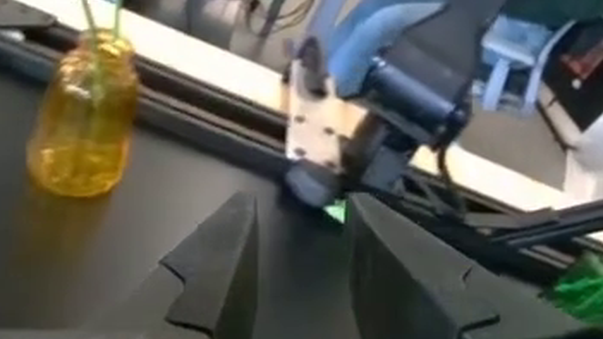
So how far away from us is point (236, 93) in this picture? Use centimetres. Leave out the unit.
54.1

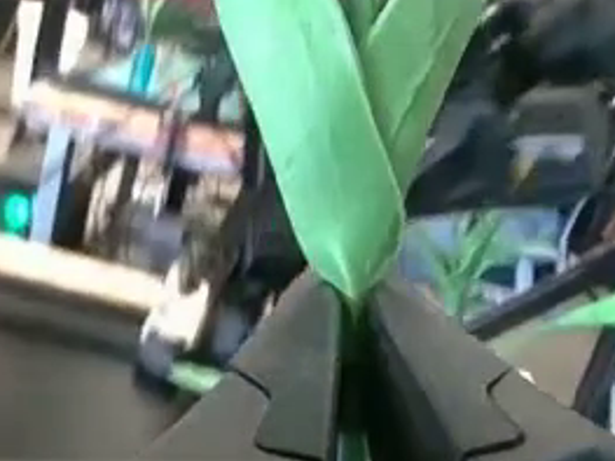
So how far away from us is point (384, 352) in this picture? Use centimetres. Leave out the unit.
8.3

